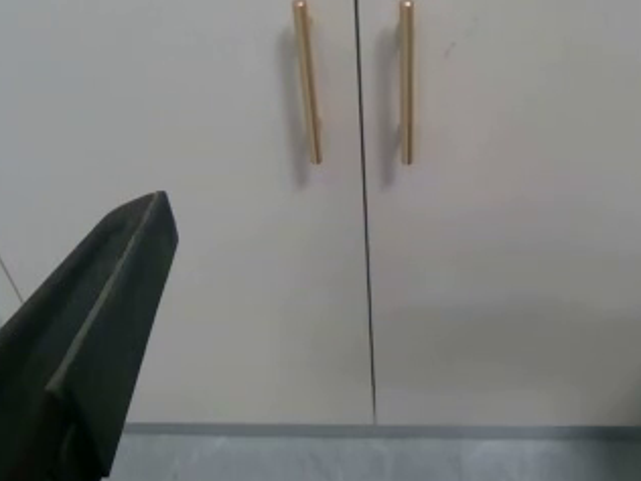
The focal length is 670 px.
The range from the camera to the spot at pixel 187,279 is 28.5in.
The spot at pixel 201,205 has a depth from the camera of 25.8in.
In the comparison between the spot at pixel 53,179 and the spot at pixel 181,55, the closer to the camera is the spot at pixel 181,55.
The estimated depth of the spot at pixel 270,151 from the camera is 23.9in.
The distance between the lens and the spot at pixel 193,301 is 29.5in.
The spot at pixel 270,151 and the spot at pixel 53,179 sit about 8.6in from each other.
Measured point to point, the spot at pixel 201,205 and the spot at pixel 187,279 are 4.2in apart.
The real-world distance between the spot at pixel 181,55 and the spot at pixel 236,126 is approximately 3.0in.
